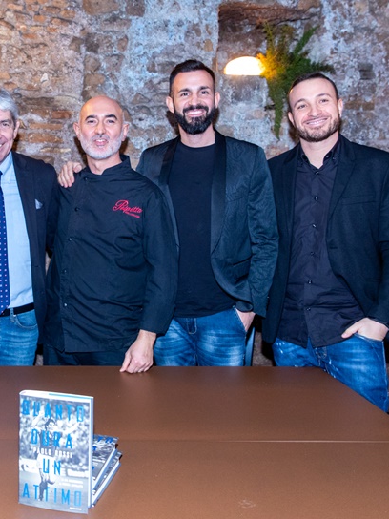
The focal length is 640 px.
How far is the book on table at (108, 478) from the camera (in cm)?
153.6
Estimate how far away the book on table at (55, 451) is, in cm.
144.3
